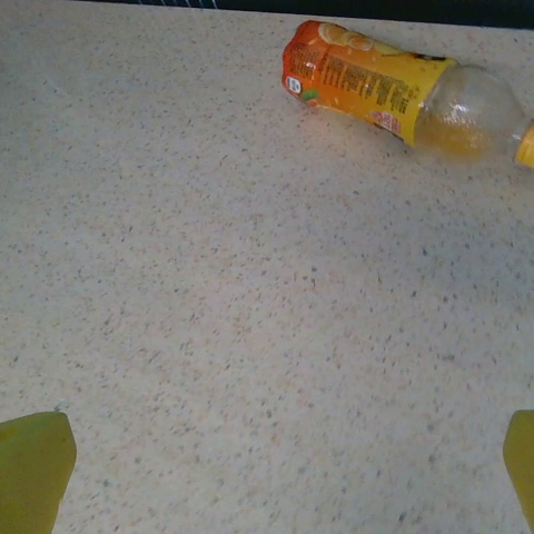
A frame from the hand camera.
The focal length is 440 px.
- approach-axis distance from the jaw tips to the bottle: 23.6 cm.
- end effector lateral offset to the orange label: 4.3 cm right.
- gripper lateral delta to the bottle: 10.8 cm right.
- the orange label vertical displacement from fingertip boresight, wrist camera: 6.3 cm up.
